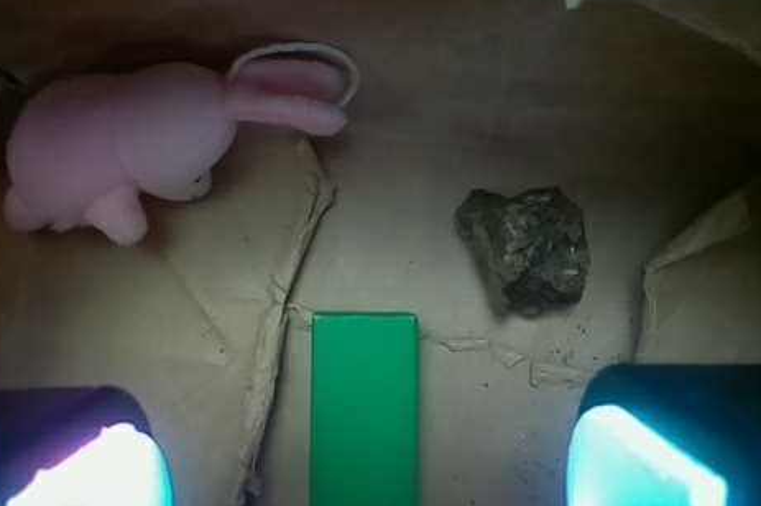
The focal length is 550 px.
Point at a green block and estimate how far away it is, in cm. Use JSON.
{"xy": [365, 424], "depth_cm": 15.6}
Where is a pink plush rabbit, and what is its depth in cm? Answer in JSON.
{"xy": [148, 148], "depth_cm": 14.3}
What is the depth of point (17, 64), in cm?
14.4
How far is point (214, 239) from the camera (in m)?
0.17
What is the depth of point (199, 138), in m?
0.14
